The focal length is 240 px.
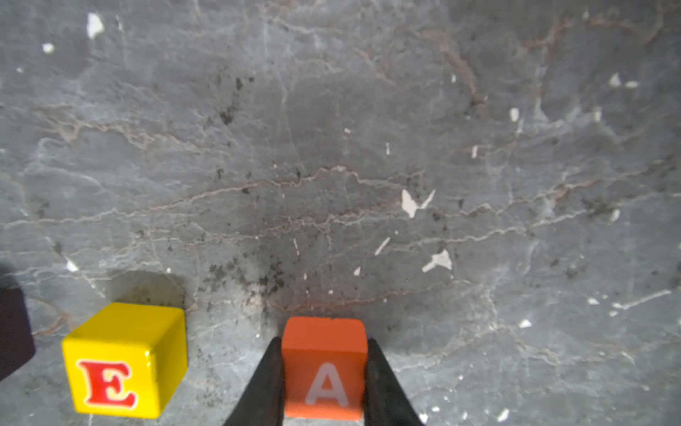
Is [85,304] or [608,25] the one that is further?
[85,304]

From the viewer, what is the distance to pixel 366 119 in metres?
0.08

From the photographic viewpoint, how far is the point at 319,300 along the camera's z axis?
0.307ft

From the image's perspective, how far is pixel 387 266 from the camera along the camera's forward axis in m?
0.09

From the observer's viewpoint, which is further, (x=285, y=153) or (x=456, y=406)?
(x=456, y=406)

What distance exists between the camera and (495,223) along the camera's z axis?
8.7 centimetres

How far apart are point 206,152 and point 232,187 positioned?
0.044ft

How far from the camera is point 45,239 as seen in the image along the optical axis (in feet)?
0.29

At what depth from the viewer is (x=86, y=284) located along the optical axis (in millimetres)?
92

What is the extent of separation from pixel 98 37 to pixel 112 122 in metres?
0.02

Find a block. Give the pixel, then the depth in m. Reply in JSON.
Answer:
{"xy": [324, 368], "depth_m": 0.082}

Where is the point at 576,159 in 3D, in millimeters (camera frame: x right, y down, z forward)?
(85, -17, 81)

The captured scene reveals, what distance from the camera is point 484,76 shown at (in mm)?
75

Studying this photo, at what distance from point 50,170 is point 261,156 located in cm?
7.3

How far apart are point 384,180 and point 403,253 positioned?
27 millimetres

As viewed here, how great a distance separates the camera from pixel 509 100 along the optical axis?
0.08 m

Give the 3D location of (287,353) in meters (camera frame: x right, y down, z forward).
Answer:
(-0.014, 0.045, 0.082)
